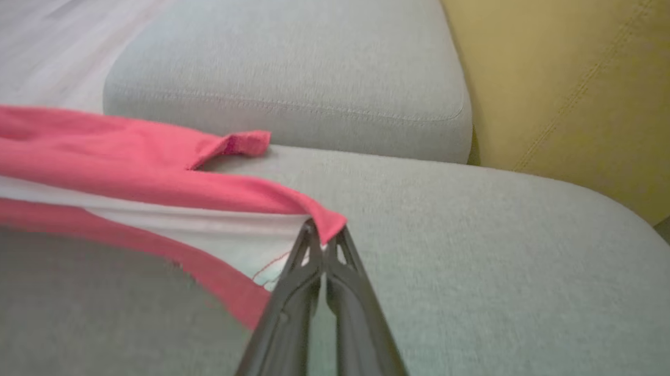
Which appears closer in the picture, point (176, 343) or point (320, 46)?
point (176, 343)

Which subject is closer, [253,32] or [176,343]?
[176,343]

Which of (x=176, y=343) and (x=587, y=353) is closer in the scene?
(x=176, y=343)

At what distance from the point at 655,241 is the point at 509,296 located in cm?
19.6

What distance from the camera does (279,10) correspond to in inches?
20.14

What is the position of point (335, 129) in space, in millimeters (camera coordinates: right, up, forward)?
(0, 78, 405)

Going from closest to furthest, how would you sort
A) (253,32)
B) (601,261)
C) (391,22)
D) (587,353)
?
(587,353), (601,261), (253,32), (391,22)

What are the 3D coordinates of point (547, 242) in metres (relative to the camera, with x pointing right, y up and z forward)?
(0.170, -0.044, 0.243)

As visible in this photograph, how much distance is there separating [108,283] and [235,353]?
0.095 metres

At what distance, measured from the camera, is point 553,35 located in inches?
14.23

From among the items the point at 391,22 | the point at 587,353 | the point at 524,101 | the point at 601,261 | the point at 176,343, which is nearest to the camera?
the point at 176,343

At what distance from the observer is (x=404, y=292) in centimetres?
19.8

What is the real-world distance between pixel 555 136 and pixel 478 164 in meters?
0.122

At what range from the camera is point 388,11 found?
1.839ft

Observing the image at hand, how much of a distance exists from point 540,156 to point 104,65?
1309mm

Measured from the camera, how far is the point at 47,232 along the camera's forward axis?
193 mm

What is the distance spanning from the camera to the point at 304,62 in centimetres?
42.5

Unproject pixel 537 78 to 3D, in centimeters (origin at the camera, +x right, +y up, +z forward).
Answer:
(25.0, 13.5, 38.4)

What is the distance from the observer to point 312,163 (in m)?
0.284

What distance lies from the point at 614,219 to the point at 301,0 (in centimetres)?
55.3

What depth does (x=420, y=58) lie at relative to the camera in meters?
0.474

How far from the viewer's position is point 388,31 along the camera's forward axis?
1.670 ft

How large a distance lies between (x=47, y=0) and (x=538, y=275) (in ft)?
7.107
